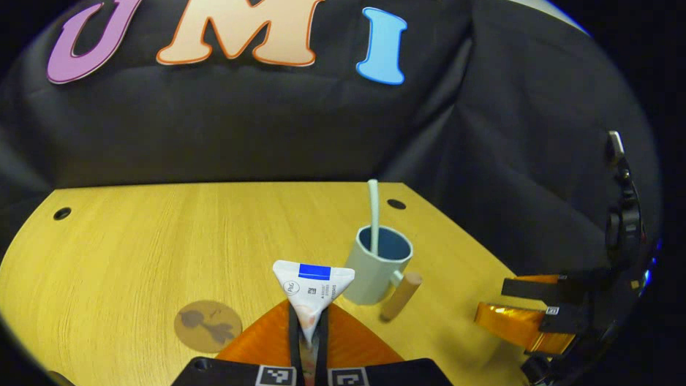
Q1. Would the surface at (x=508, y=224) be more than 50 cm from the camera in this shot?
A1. Yes

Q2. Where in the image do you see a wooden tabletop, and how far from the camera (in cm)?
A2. (x=138, y=254), 25 cm

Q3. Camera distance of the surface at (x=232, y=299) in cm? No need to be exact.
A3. 24

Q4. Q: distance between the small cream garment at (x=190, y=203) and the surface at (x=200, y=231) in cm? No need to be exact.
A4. Not in the image

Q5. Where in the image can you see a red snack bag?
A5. Not in view

